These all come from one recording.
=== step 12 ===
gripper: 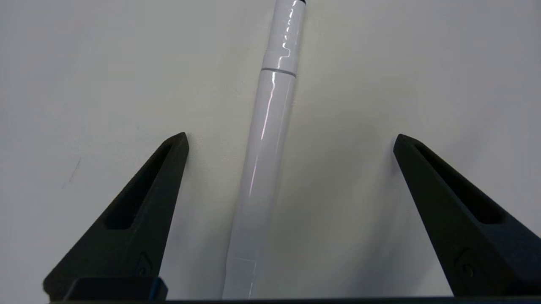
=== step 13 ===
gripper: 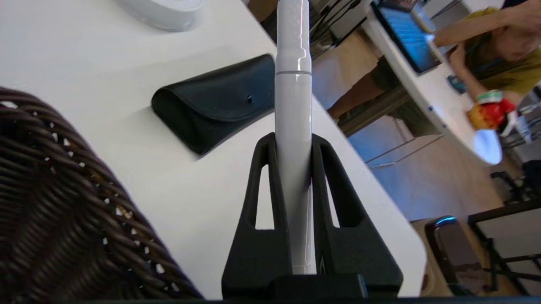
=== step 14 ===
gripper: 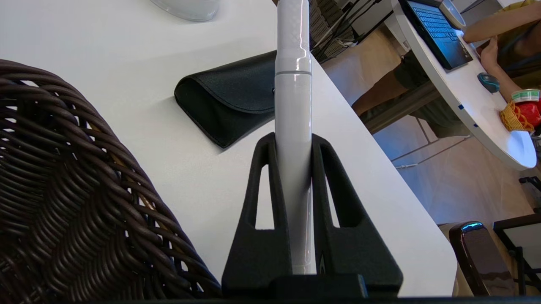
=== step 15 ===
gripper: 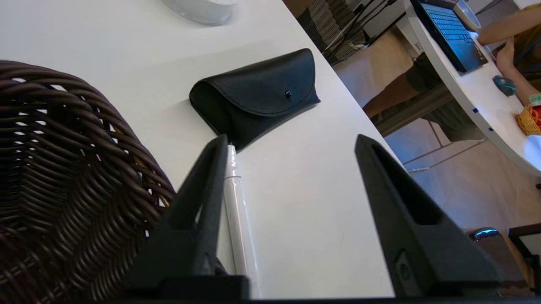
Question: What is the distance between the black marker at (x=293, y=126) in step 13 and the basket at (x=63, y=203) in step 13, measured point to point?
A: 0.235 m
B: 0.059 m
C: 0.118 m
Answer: C

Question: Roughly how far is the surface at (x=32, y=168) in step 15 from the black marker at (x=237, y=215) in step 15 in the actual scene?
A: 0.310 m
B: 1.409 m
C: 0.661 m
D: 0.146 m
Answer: D

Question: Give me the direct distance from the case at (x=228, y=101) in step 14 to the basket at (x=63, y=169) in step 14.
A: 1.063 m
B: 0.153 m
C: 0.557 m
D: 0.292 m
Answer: B

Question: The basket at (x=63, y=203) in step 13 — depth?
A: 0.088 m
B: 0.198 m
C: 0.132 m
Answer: C

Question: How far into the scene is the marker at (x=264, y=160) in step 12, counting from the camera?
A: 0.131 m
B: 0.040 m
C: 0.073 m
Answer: A

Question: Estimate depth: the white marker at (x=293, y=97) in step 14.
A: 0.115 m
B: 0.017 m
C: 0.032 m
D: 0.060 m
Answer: A

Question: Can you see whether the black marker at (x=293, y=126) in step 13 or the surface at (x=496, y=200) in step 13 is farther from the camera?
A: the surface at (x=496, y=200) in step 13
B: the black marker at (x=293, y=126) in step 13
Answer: A

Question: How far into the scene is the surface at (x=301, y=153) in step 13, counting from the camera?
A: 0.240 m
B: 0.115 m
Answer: B

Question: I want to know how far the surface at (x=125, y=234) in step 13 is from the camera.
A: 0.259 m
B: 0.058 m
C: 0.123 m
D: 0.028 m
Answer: C

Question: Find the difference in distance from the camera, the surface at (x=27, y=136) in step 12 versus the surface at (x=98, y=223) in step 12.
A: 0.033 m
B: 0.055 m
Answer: B

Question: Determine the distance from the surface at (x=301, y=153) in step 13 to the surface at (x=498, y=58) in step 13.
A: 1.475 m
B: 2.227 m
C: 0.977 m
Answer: A

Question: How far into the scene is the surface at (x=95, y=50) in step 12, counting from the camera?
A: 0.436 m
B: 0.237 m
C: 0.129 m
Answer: C

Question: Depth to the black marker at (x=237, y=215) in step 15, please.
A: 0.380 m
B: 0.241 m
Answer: B

